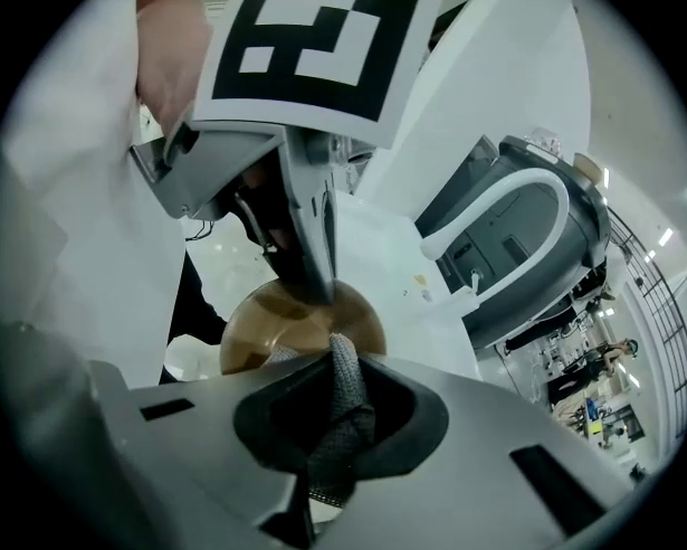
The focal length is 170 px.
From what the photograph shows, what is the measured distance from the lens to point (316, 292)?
0.388 ft

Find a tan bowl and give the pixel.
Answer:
(283, 322)

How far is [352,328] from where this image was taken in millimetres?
140

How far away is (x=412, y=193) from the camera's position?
22.77 inches

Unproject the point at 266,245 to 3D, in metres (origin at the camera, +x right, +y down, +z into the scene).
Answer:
(-0.043, -0.017, 0.089)

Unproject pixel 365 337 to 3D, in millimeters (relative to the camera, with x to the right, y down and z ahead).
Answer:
(17, 49, 127)

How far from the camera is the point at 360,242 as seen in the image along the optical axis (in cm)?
51.9

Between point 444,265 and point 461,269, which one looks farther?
point 444,265

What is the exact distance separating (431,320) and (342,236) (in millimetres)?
341

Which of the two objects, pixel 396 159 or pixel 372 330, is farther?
pixel 396 159

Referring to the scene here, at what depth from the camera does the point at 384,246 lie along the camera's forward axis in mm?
534

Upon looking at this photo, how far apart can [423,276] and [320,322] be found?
417 millimetres

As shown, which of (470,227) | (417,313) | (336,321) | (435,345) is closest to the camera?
(336,321)

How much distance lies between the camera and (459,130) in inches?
14.82

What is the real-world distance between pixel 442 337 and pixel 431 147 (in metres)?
0.581

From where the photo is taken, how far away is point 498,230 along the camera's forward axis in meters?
0.447

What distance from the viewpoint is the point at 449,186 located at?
2.508 feet

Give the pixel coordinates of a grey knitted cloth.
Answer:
(344, 415)

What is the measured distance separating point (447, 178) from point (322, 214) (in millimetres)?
670
